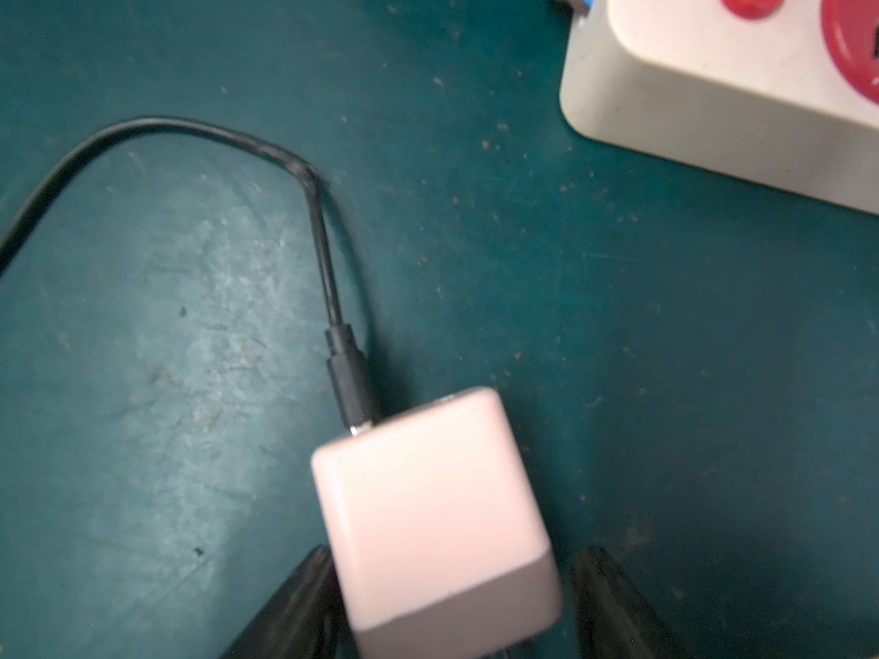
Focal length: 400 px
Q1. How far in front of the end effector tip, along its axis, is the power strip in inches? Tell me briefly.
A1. The power strip is 1.8 inches ahead.

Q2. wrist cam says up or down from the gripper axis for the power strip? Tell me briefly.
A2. Shift up.

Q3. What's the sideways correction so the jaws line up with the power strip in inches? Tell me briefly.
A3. Around 3.5 inches right.

